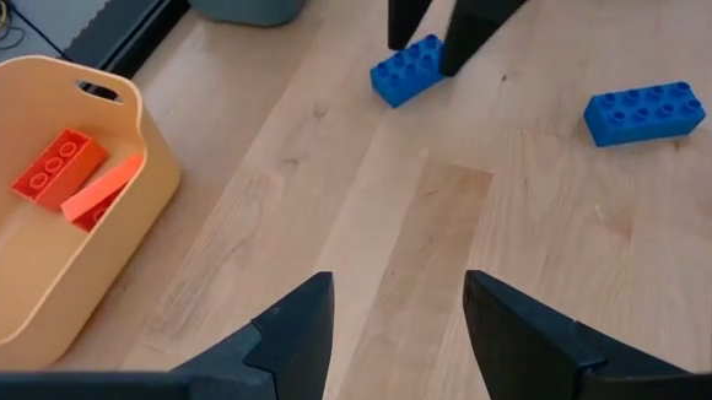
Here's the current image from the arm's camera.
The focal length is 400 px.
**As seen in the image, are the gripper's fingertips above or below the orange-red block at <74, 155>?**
below

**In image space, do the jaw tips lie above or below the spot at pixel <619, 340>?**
above

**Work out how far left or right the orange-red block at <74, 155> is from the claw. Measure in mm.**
left by 240 millimeters

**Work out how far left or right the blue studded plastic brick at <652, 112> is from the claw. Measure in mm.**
right by 184 millimeters

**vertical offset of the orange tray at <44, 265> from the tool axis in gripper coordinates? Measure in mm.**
down by 74 millimeters

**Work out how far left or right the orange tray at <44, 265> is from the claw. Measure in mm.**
left by 248 millimeters

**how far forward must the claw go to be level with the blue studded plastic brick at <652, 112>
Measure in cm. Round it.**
18 centimeters

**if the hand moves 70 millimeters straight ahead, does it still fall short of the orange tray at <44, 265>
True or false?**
true

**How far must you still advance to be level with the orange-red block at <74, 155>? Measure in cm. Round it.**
21 centimeters

